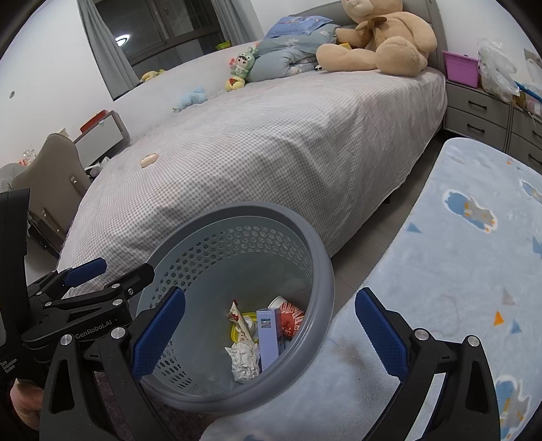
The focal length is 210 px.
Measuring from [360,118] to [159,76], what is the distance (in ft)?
5.292

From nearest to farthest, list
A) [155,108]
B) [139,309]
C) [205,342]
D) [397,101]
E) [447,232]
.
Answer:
1. [447,232]
2. [139,309]
3. [205,342]
4. [397,101]
5. [155,108]

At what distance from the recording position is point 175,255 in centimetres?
30.7

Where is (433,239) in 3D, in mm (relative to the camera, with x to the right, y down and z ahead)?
(174, 18, 179)

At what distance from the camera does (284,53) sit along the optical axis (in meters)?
1.069

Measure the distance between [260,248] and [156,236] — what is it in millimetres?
166

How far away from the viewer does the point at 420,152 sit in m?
0.724

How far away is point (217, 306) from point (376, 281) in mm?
306

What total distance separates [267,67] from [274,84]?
467 mm

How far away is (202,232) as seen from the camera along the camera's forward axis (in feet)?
1.038

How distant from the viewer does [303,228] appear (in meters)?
0.216

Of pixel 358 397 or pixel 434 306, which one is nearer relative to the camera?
pixel 358 397

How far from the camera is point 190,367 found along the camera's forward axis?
0.793ft

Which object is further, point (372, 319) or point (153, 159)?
point (153, 159)

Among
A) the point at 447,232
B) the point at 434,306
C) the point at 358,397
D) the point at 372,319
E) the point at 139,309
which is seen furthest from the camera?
the point at 139,309

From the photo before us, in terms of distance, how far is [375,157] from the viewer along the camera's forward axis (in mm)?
522

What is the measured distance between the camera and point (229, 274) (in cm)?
36.8

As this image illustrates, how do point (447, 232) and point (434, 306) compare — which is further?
point (447, 232)

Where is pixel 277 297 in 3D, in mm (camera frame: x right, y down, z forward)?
(12, 146, 386)

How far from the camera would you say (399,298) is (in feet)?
0.502

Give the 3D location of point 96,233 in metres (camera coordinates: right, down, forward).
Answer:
(-0.302, 0.018, 0.278)

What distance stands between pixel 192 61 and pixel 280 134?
1.635 m

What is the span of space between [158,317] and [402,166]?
822 millimetres
